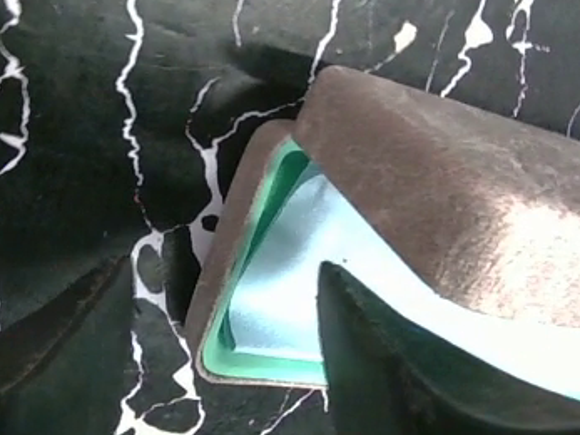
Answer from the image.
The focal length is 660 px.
Q: how far left or right do the fingers have to go to be in line with the light blue cloth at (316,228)
Use cm.
A: right by 2.3
Q: Compute the distance along the gripper's forward axis from the finger tips to the light blue cloth. Use cm. Digits only.
A: 1.6
